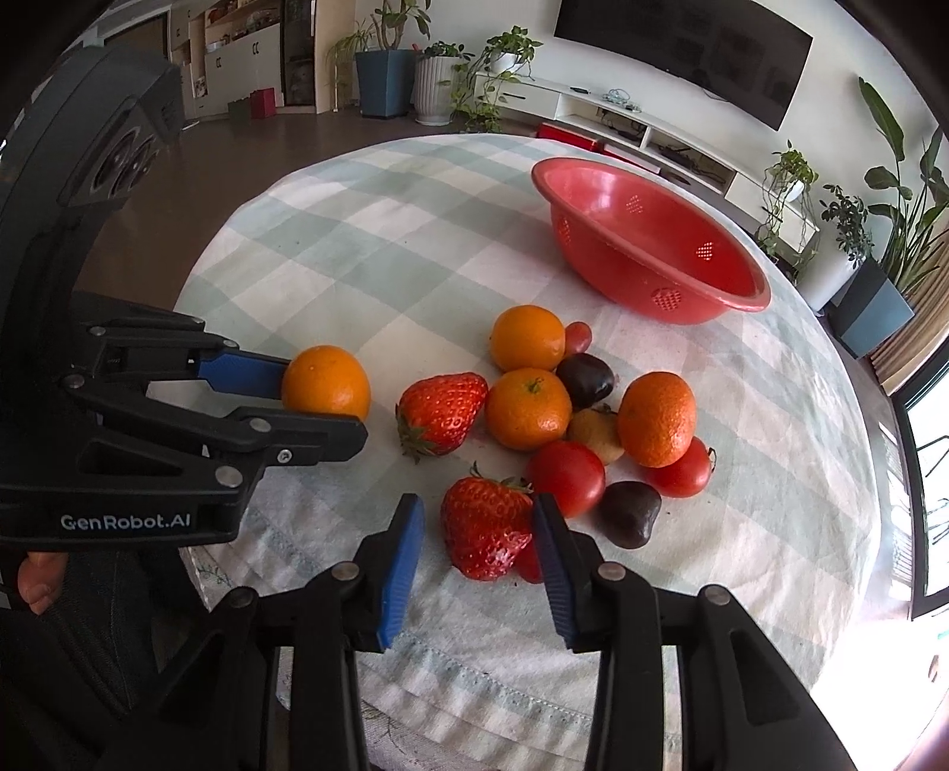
Query: Would a person facing the camera need to reach to their left to get the red plastic colander bowl located at [650, 268]?
[A] yes
[B] no
Result: [A]
Query: If air were blown at the red plastic colander bowl located at [650, 268] from the photo's middle outward, which way would the red plastic colander bowl located at [650, 268] be pushed, right or left?
[A] left
[B] right
Result: [B]
